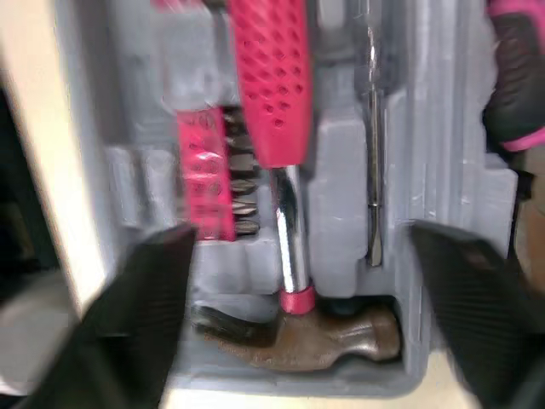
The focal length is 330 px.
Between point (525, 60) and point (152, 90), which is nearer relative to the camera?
point (525, 60)

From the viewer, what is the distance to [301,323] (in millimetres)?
124

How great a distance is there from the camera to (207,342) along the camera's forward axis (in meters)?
0.136

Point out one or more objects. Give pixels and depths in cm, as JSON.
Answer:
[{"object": "pink-handled hammer", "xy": [267, 84], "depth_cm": 10.2}]

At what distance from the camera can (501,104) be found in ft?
0.320

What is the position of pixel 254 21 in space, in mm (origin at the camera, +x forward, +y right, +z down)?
(98, -6, -54)

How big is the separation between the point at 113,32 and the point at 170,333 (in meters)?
0.106

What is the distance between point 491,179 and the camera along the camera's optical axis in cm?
10.5

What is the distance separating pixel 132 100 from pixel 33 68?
2.01 inches

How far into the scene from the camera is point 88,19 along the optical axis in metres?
0.119

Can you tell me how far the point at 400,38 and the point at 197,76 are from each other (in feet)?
0.214

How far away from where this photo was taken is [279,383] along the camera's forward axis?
0.439 ft

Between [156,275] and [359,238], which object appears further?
[359,238]

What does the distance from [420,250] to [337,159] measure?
0.039m

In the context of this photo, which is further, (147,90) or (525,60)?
(147,90)

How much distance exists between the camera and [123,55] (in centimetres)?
12.0

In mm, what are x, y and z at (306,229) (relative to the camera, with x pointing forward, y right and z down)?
(120, 11, 9)

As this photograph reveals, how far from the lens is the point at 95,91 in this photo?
0.124m
